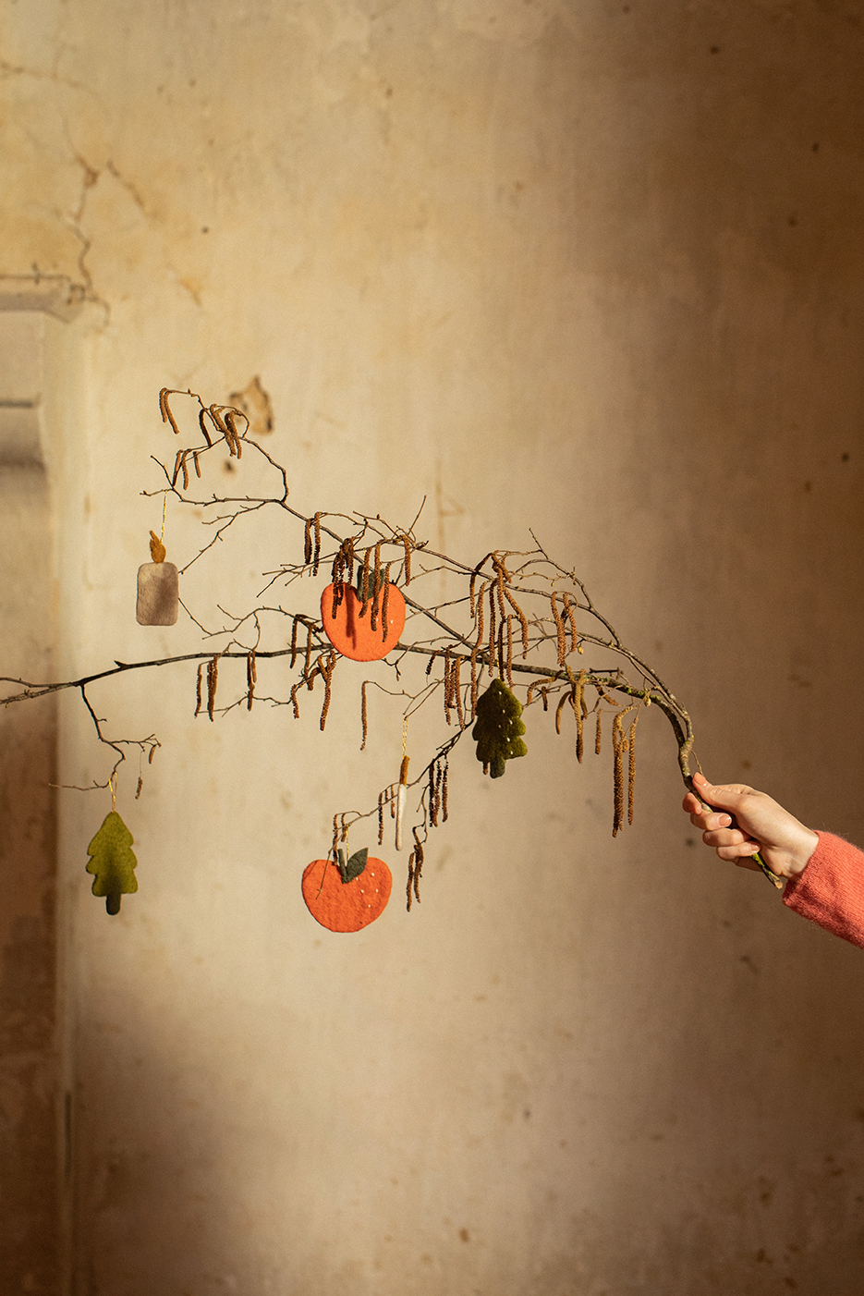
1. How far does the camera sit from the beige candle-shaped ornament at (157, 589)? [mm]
~886 mm
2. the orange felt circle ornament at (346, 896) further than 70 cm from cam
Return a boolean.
true
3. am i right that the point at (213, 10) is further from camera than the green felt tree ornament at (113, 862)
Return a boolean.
true
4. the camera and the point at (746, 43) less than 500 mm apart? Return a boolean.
false
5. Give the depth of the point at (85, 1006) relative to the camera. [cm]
~127.7 cm
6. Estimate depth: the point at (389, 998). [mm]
~1265 mm
